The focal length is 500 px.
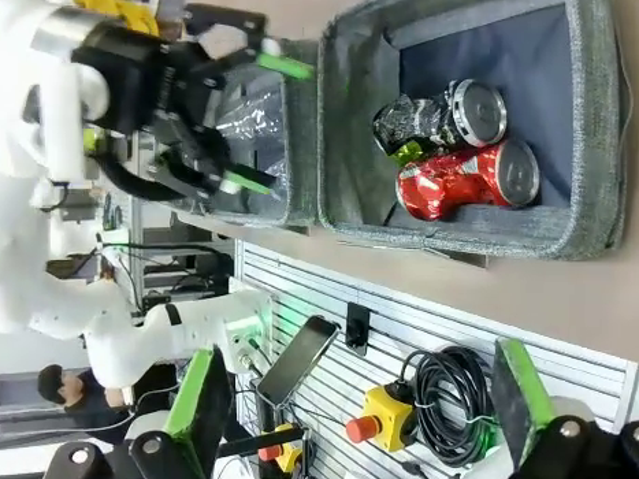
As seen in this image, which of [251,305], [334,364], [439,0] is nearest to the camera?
[439,0]

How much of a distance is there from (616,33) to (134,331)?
1.005m

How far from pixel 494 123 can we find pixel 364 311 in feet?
1.578

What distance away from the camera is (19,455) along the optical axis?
326.2cm

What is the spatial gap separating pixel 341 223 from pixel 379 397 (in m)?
0.341

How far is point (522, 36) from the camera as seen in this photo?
1.192 feet

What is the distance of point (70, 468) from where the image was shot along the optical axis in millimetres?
92

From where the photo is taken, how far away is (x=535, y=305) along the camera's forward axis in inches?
15.00

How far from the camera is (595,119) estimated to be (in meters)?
0.267

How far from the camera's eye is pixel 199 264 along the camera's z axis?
2.762 metres

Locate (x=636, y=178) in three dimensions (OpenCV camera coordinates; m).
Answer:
(0.225, -0.042, 0.298)

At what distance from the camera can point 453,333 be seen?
2.092 ft

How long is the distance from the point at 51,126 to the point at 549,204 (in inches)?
14.24

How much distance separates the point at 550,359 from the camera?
50.5 centimetres

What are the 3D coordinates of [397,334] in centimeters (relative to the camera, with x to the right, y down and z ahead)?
(11.9, 14.6, 74.1)

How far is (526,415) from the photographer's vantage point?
0.111m

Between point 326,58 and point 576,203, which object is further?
point 326,58

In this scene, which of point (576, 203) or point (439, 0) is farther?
point (439, 0)

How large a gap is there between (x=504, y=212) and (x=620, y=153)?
0.117m

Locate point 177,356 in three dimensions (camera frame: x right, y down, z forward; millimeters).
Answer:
(-325, 266, 1073)

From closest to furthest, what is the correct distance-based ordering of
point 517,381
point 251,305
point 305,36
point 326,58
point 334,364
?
point 517,381 → point 326,58 → point 305,36 → point 334,364 → point 251,305

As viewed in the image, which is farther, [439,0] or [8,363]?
[8,363]

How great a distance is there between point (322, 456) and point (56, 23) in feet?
2.902
